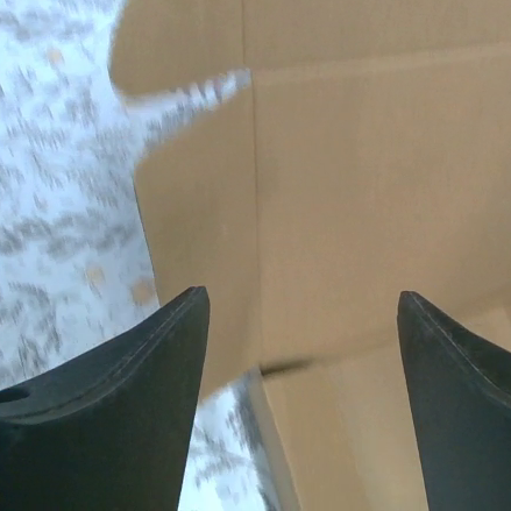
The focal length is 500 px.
The separation between the fingertips and the paper box at x=460, y=144 measures 14.0 cm.
